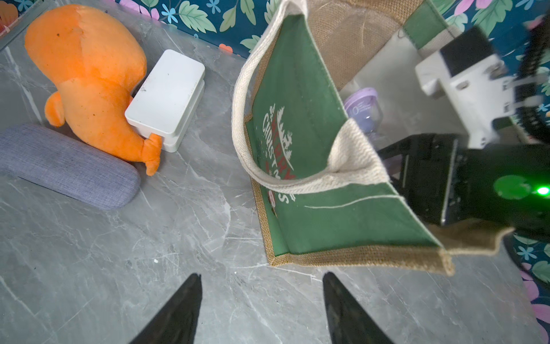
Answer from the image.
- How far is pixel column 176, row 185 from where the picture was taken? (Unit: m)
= 0.296
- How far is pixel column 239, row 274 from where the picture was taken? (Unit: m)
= 0.280
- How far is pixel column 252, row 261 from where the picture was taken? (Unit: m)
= 0.291
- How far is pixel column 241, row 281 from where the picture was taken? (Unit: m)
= 0.277
